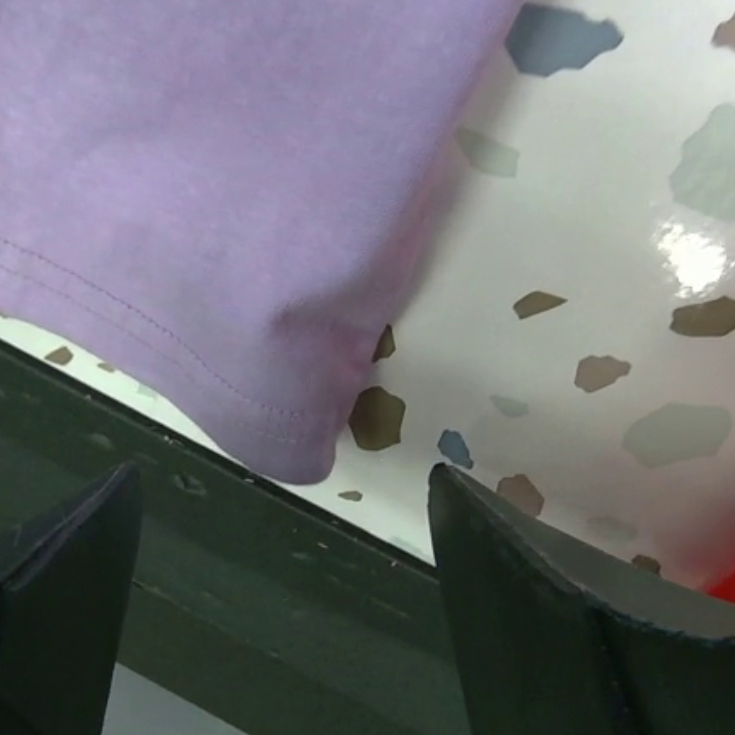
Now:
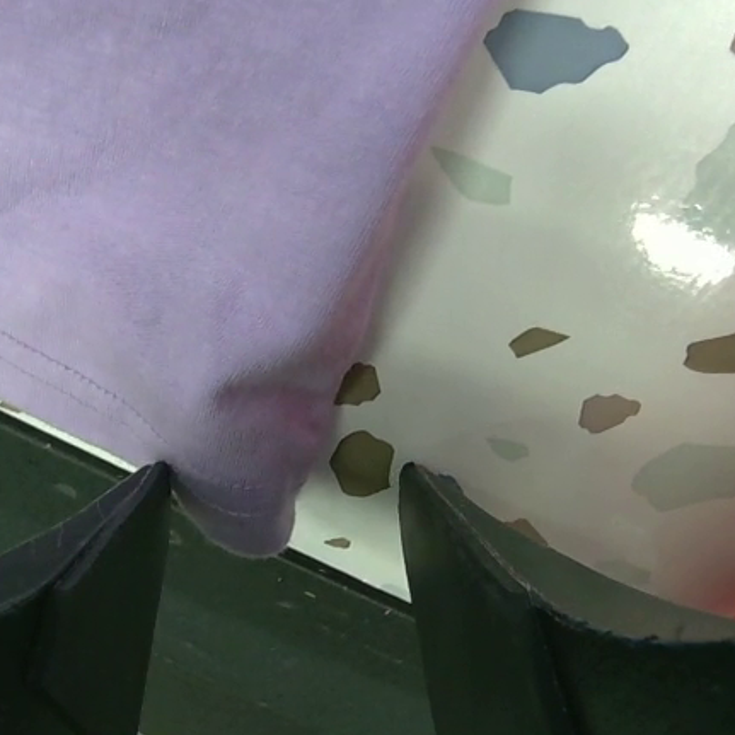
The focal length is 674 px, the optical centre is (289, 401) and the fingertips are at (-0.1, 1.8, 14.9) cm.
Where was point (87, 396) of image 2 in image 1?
[145, 334]
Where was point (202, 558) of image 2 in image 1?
[224, 507]
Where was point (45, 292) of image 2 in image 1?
[115, 232]
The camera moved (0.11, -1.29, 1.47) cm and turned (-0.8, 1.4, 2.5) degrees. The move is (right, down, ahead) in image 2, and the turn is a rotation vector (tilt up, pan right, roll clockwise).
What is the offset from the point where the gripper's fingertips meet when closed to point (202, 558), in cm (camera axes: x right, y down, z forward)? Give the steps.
Match in image 1: (224, 507)
Lens distortion: small
Without the rotation = (224, 507) rotated by (0.8, -1.4, -2.5) degrees = (212, 501)
Shift in y = 501 − 558 = -57 px
Pixels from centre = 501 − 401 = 100 px
Depth = (focal length × move down − pixels from centre × move ahead) ÷ shift = (674 × (-1.29) − 100 × 1.47) ÷ (-57) = (-869.46 − 147) ÷ (-57) = -1016.46 ÷ (-57) = 17.8 cm
Right of the camera = (x − centre x) × depth ÷ focal length = (202 − 289) × 17.8 ÷ 674 = -2.3 cm
Down from the camera = (y − centre y) × depth ÷ focal length = (558 − 401) × 17.8 ÷ 674 = 4.1 cm
From the fingertips = (right, down, depth) − fingertips = (-2.3, 4.1, 17.8) − (-0.1, 1.8, 14.9) = (-2.2, 2.3, 2.9) cm
Between the fingers? no
